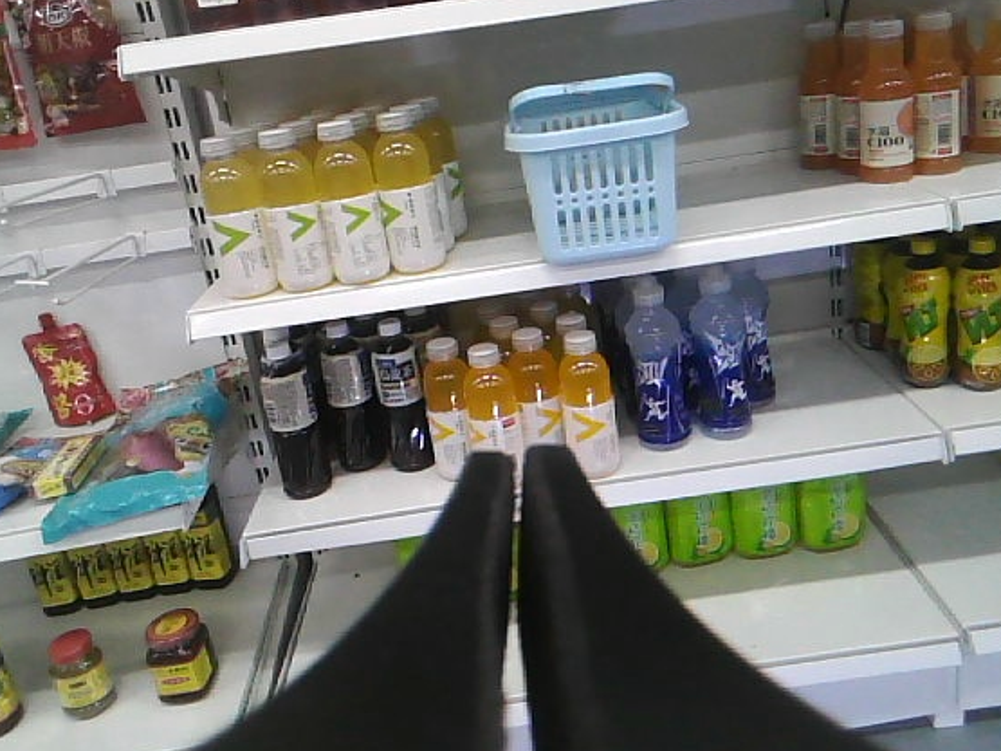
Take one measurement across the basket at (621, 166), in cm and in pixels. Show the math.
True size ≈ 15.8 cm
Endpoints: (526, 179), (673, 160)
Size in the image = √((673 - 526)² + (179 - 160)²) = 148 px
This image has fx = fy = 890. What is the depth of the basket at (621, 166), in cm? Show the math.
Distance from the camera = focal length · true size / size in the image = 890 · 15.8 / 148 = 95.0 cm
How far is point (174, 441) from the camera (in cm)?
117.3
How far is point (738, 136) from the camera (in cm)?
133.9
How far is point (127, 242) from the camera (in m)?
1.314
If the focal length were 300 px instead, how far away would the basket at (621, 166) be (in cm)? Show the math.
Distance from the camera = focal length · true size / size in the image = 300 · 15.8 / 148 = 32.0 cm
